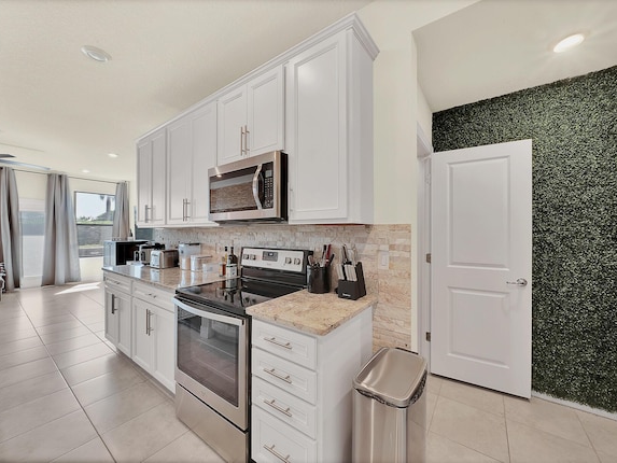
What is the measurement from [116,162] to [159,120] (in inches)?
112

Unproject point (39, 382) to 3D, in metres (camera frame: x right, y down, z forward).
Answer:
(-2.38, 1.34, 2.36)

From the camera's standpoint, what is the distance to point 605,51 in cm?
161

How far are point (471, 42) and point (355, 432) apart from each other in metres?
2.40

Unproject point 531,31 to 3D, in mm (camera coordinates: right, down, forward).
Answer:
(1388, -1241, 1520)

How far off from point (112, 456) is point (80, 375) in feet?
4.24

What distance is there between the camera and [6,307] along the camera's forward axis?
15.1 ft

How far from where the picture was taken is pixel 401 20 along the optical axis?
160 cm

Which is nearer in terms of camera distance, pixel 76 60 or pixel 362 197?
pixel 362 197

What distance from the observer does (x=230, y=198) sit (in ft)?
6.74

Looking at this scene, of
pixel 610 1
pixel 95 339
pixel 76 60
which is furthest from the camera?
pixel 95 339

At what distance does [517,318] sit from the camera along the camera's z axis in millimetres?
1982

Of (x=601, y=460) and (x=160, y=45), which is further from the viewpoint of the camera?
(x=160, y=45)

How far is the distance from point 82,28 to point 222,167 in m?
1.27

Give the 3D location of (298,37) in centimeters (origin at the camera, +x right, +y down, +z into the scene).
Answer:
(-7, -144, 189)

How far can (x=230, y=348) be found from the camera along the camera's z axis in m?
1.50

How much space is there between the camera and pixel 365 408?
3.84 feet

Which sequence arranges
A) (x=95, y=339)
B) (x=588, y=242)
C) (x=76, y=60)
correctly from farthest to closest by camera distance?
(x=95, y=339)
(x=76, y=60)
(x=588, y=242)

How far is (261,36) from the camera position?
189 centimetres

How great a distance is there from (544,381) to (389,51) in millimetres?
2766

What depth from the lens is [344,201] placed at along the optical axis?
1.46m

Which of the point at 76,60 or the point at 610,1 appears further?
the point at 76,60

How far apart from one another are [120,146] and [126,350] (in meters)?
3.45
